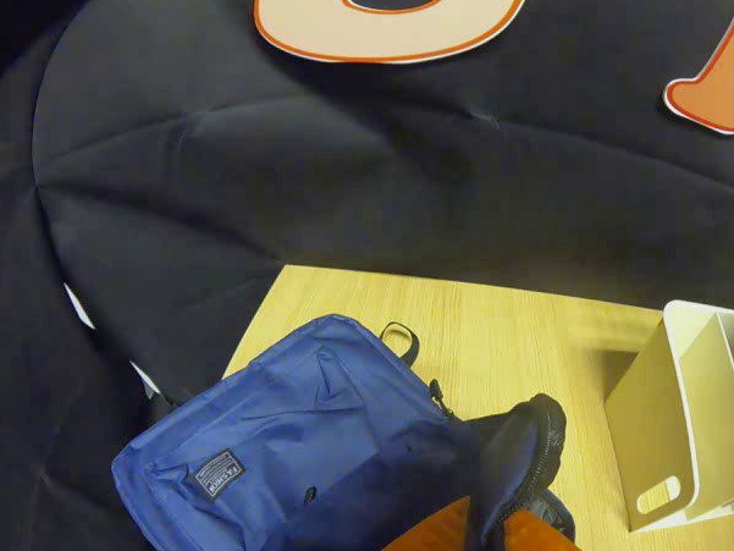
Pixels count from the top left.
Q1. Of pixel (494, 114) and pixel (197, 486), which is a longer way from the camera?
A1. Pixel (494, 114).

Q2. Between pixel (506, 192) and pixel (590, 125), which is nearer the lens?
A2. Pixel (590, 125).

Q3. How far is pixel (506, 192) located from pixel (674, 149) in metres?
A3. 0.221m.

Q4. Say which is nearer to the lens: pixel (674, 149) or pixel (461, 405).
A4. Pixel (674, 149).

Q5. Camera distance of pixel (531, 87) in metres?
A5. 0.339m.

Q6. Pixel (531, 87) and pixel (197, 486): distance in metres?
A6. 0.523m.

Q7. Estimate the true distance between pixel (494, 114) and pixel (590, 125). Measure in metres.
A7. 0.105m.

